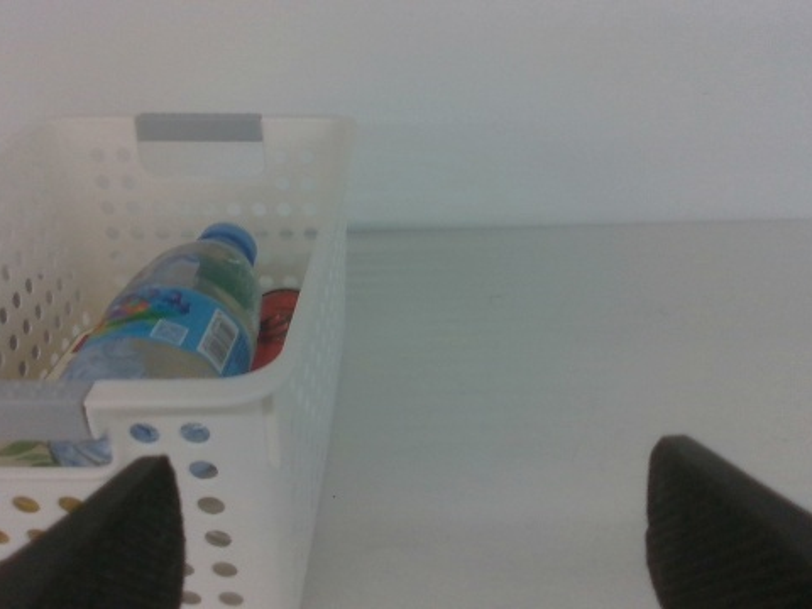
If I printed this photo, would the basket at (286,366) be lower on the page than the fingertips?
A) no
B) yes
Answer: A
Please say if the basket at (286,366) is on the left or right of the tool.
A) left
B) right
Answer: A
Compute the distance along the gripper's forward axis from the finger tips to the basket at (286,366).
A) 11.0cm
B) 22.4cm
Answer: A
